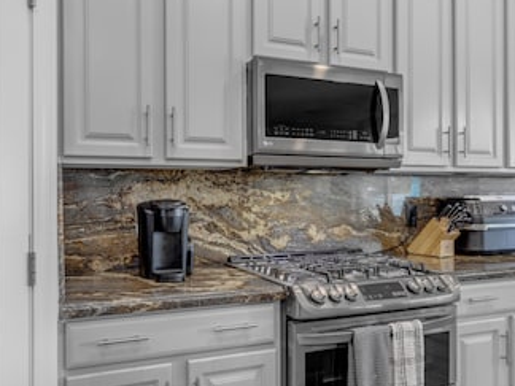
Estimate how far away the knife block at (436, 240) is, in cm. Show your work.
Opposite edges: (406, 248), (454, 248)
Real span ≈ 26.2 cm
Span in pixels = 454 - 406 = 48 px
Focal length ≈ 530 px
Depth = focal length × real span / span in pixels = 530 × 26.2 / 48 = 289.3 cm
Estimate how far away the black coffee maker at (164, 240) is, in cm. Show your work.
Opposite edges: (162, 199), (166, 282)
Real span ≈ 33.0 cm
Span in pixels = √((166 - 162)² + (282 - 199)²) = 83 px
Depth = focal length × real span / span in pixels = 530 × 33.0 / 83 = 210.7 cm
